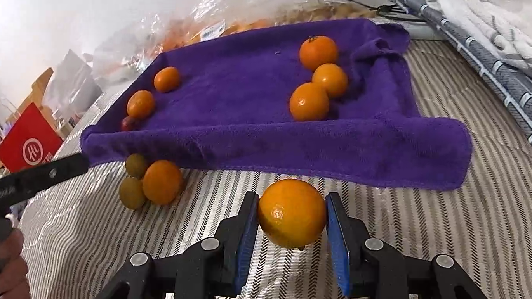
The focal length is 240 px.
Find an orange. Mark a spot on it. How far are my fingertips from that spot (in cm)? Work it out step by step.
Where the fingertips would meet: at (294, 204), depth ≈ 12.9 cm
Orange: at (292, 212), depth ≈ 10.1 cm
Ahead = object depth - fingertip depth = 10.1 - 12.9 = -2.8 cm
Right of the fingertips ≈ -0.1 cm
Down from the fingertips ≈ -0.4 cm
Total distance = √(ahead² + right² + down²) = √((-2.8)² + (-0.1)² + (-0.4)²) = 2.8 cm
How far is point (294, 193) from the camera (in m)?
0.107
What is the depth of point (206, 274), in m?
0.063
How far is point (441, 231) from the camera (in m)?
0.113
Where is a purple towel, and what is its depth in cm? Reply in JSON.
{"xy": [249, 91], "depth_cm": 25.1}
